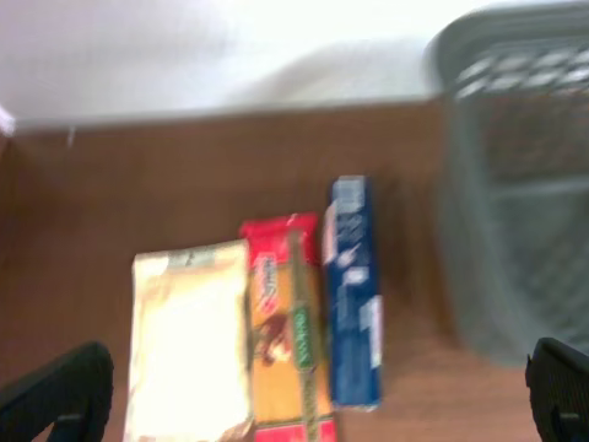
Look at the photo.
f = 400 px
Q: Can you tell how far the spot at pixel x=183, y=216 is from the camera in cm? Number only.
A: 60.2
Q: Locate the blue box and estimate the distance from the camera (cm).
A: x=352, y=289, 44.1 cm
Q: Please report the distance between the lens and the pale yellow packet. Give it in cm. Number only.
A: 50.0
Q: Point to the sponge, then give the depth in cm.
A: not visible
